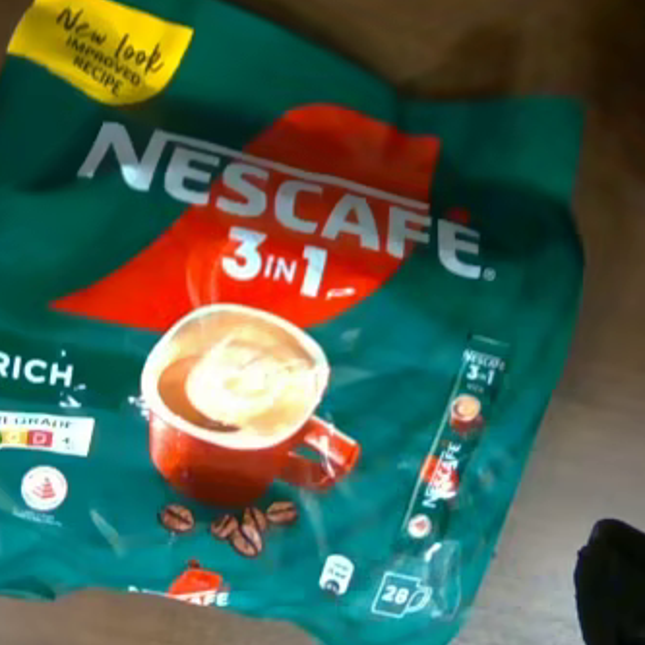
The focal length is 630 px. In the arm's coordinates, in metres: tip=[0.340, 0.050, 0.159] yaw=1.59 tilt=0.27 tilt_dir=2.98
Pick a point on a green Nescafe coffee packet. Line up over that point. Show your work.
Green Nescafe coffee packet: pixel (258, 314)
Spot straight below the gripper: (255, 380)
Gap right in the picture ≈ 0.001 m
Gap up in the picture ≈ 0.022 m
Picture right, in the arm's axes = (cos(yaw), sin(yaw)) = (cos(1.59), sin(1.59)) = (-0.019, 1.000)
Picture up, in the arm's axes = (-sin(yaw), cos(yaw)) = (-1.000, -0.019)
Move = gap right · picture right + gap up · picture up = 0.001 · (-0.019, 1.000) + 0.022 · (-1.000, -0.019) = (-0.022, 0.001) m
Goal = tip + move = (0.340, 0.050) + (-0.022, 0.001) = (0.318, 0.051) m
Distance to move = √((-0.022)² + 0.001²) = 0.022 m
Lined up already (within 0.02 m)? 0.022 ≥ 0.02, so no
